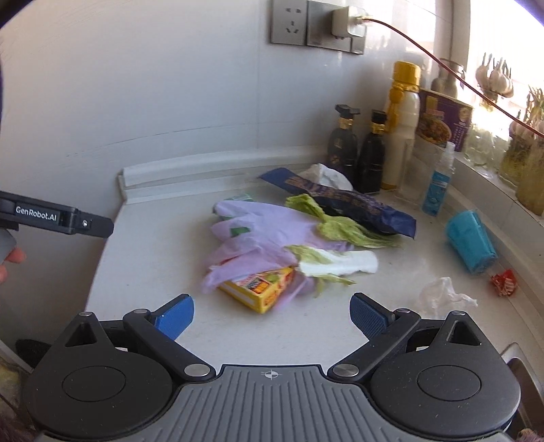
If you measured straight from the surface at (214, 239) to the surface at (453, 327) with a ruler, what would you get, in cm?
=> 30.6
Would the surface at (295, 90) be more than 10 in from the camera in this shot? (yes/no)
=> Yes
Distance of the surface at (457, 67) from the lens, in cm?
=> 31.3
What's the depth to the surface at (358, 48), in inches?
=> 13.5
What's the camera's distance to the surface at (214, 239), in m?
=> 0.337
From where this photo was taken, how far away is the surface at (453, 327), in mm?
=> 69
